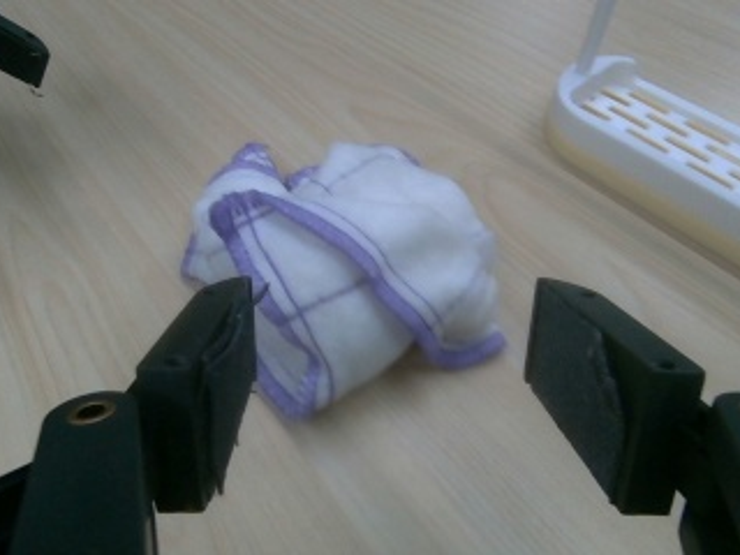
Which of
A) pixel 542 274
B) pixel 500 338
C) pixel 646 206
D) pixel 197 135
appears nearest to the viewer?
pixel 500 338

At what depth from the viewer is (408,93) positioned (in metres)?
0.288

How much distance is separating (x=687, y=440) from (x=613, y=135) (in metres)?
0.196

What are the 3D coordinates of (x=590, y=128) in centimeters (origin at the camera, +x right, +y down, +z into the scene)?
(10.2, -6.9, 23.7)

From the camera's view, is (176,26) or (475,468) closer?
(475,468)

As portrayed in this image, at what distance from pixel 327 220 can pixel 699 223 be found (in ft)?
0.547

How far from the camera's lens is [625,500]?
0.074 m

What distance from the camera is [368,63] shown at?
30.5cm

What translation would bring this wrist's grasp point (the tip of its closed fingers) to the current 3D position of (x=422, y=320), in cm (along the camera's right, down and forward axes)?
(1.3, 0.7, 4.9)

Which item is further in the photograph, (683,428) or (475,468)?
(475,468)

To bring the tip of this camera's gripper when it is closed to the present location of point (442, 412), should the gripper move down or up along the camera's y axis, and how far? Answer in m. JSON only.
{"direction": "down", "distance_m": 0.042}

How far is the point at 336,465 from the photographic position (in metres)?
0.170

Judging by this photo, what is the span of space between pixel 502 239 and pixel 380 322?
0.091 meters

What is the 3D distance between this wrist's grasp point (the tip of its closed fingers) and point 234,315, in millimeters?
39

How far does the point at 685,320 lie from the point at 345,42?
0.805ft

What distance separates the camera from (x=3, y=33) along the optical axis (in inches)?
8.84

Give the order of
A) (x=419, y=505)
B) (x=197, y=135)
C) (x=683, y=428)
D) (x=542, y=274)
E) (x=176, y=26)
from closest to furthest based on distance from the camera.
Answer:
(x=683, y=428) < (x=419, y=505) < (x=542, y=274) < (x=197, y=135) < (x=176, y=26)

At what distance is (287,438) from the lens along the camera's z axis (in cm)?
17.5

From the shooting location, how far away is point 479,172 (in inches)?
9.90

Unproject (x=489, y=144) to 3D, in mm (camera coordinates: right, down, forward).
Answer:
(61, -69, 263)

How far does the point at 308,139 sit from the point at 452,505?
0.188 m

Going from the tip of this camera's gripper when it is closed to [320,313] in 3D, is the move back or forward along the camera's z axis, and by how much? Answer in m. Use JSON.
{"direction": "forward", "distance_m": 0.043}

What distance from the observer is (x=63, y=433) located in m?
0.059

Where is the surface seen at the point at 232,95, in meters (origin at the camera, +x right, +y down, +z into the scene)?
(-0.080, -0.105, 0.286)

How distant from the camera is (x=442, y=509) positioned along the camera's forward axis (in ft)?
0.533

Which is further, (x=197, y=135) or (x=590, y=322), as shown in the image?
(x=197, y=135)

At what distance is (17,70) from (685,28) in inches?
15.32
